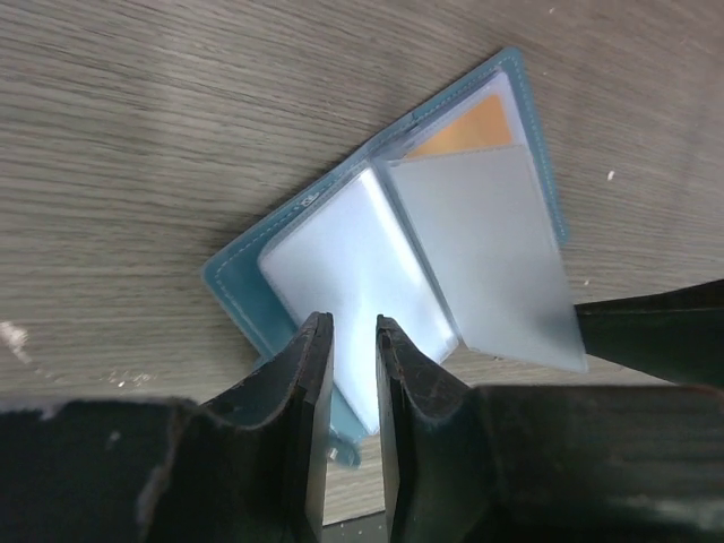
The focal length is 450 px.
Distance (the point at <69, 369>, the thin grey sheet at pixel <487, 250>):
14.4 cm
pixel of the card holder:
<341, 260>
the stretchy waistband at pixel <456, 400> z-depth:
not found
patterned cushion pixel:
not visible
